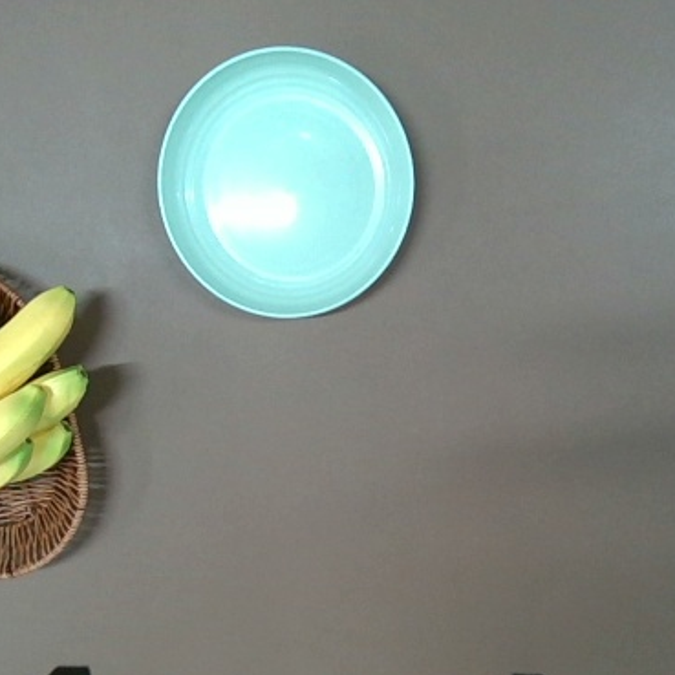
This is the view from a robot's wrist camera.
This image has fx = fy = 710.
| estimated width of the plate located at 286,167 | 198 millimetres. |
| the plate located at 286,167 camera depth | 558 millimetres. |
